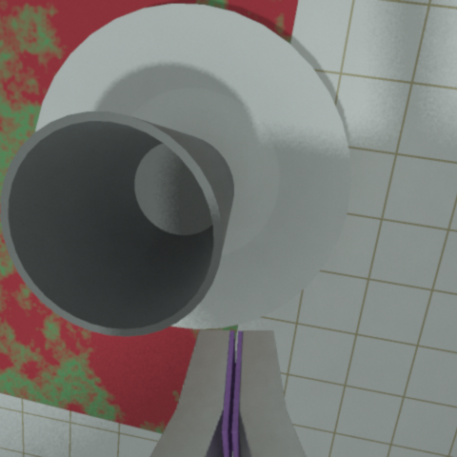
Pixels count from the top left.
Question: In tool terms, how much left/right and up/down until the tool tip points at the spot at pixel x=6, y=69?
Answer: Left 13.0 centimetres, up 3.8 centimetres

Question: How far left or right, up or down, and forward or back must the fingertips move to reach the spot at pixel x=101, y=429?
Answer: Left 9.9 centimetres, down 17.9 centimetres, forward 10.0 centimetres

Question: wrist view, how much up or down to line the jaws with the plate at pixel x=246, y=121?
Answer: Up 1.9 centimetres

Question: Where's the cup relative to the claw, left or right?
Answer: Left

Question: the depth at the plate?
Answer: About 21.9 centimetres

